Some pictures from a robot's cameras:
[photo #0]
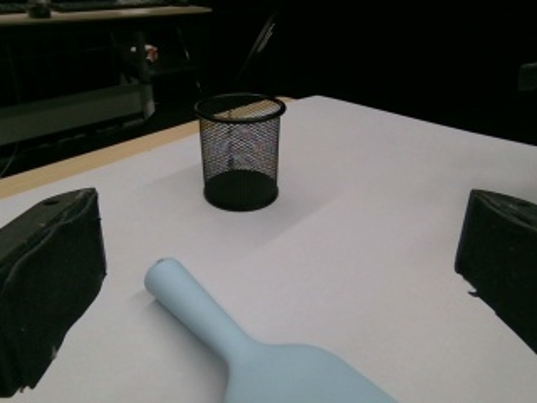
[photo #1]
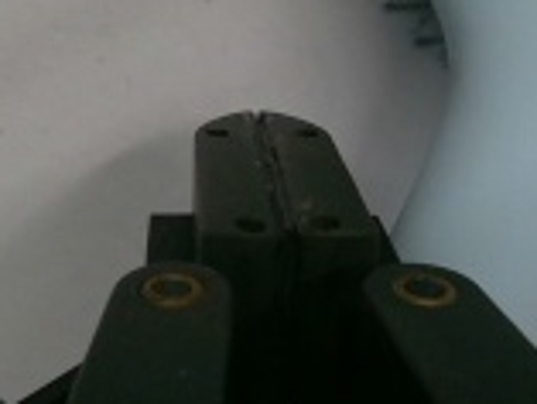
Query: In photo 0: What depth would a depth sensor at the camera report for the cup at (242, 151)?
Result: Approx. 344 mm.
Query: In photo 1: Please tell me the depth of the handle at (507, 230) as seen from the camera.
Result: Approx. 96 mm.
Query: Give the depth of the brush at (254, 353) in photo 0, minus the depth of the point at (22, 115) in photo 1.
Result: 80 mm.
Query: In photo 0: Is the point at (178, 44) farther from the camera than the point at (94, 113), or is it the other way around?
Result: The point at (178, 44).
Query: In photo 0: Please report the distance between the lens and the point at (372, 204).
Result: Approx. 398 mm.
